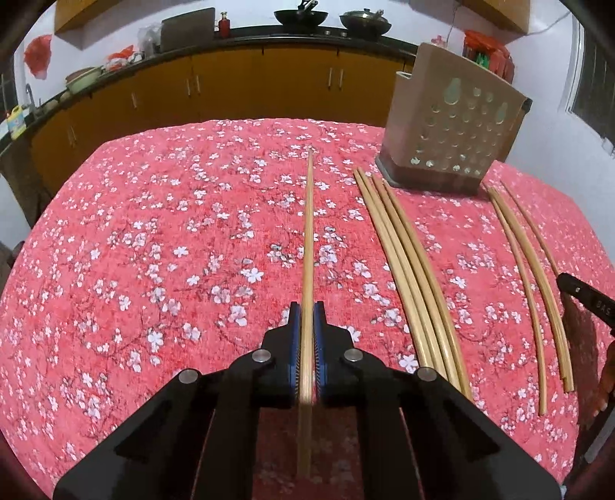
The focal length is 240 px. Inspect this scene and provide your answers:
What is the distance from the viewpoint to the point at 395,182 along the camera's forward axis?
0.713 ft

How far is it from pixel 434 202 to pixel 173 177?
265mm

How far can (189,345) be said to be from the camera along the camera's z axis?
11.2cm

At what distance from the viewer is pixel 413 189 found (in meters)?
0.22

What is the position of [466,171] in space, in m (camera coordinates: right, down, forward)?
(0.176, -0.086, 0.208)

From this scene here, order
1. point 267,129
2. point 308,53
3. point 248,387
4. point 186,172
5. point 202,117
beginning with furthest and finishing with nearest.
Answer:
point 202,117, point 308,53, point 267,129, point 186,172, point 248,387

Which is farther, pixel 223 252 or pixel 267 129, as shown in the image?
pixel 267 129

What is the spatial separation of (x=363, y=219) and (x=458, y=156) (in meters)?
0.13

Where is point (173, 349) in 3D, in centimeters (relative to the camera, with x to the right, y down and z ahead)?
(-7.5, 5.6, 10.9)

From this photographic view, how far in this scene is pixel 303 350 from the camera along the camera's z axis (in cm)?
9.7

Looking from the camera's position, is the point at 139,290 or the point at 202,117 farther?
the point at 202,117

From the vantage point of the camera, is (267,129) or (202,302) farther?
(267,129)

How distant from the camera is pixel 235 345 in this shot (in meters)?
0.12

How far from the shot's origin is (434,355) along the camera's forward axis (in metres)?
0.11

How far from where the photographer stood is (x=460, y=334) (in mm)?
126

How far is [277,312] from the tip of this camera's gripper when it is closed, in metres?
0.02

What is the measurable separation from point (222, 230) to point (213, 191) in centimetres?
5.0

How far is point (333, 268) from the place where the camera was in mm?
152

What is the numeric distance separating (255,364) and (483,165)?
28.3 cm

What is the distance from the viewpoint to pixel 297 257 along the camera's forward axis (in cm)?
15.6

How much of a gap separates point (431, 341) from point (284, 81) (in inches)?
51.51

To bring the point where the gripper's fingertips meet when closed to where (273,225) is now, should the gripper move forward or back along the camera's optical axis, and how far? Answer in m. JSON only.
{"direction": "forward", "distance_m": 0.042}

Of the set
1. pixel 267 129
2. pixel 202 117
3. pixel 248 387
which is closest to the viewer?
pixel 248 387

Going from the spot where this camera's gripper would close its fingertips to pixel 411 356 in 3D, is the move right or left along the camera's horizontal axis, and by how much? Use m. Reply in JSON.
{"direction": "right", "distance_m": 0.061}

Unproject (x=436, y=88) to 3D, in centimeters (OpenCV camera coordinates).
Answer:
(10.3, -12.8, 13.4)

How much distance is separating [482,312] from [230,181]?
0.24 meters

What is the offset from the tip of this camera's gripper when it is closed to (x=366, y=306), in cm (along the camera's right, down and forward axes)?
(3.6, -0.1, 0.6)
